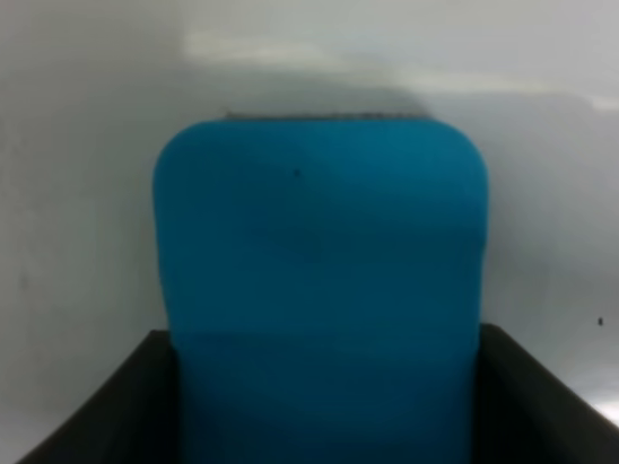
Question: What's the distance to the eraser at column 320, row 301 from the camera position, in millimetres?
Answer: 118

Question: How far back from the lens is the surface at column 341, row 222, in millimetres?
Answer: 115

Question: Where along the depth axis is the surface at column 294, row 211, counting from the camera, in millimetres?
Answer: 115

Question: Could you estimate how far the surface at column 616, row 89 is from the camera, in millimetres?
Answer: 125

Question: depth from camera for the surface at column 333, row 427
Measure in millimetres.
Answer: 122

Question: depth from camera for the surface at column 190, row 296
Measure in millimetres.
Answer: 118

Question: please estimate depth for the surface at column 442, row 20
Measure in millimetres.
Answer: 123

